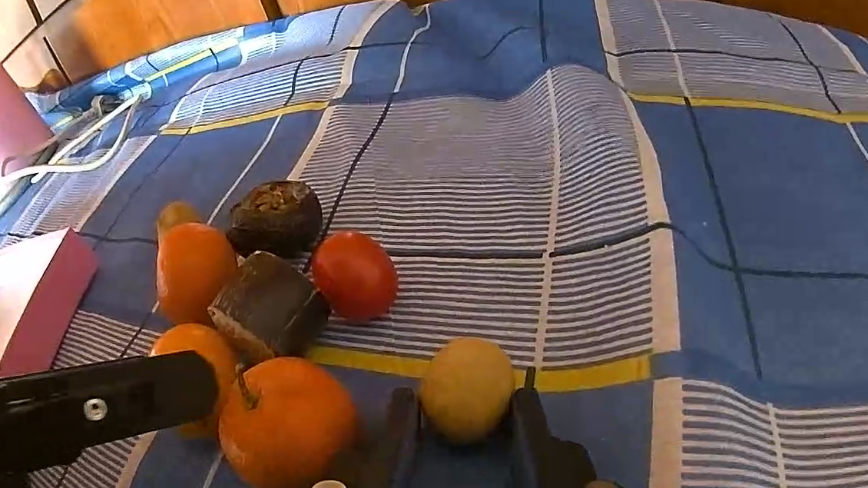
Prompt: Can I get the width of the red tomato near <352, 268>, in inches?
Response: 0.9 in

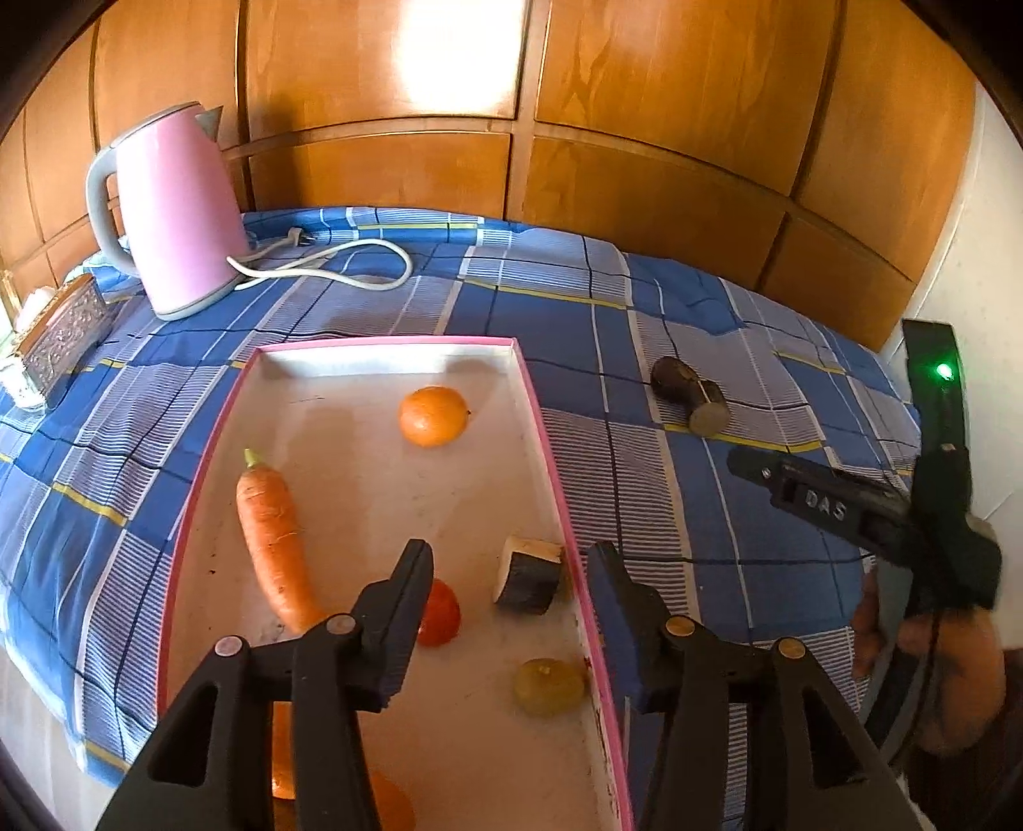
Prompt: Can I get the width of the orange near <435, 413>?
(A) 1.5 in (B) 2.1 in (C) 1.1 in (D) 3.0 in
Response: (A)

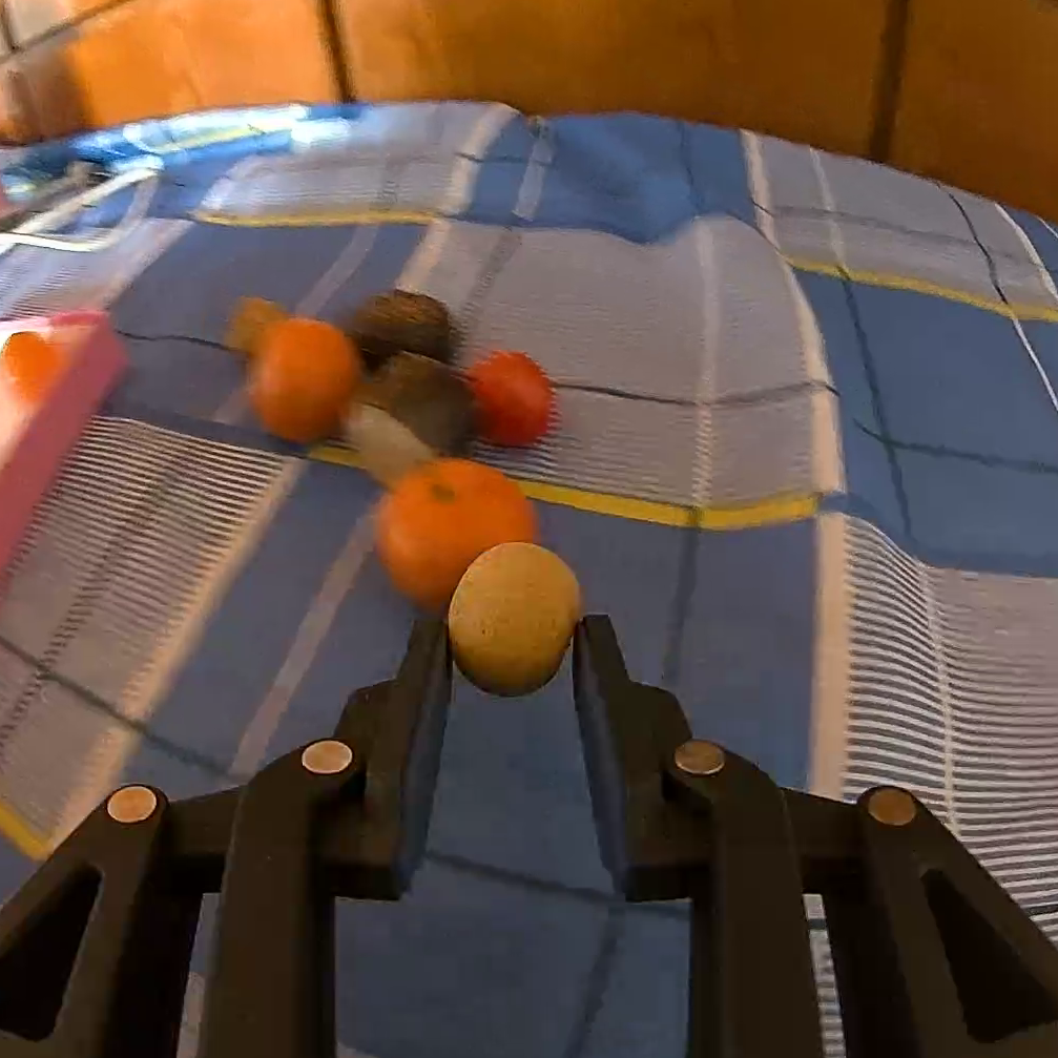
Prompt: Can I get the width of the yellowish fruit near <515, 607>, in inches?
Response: 0.9 in

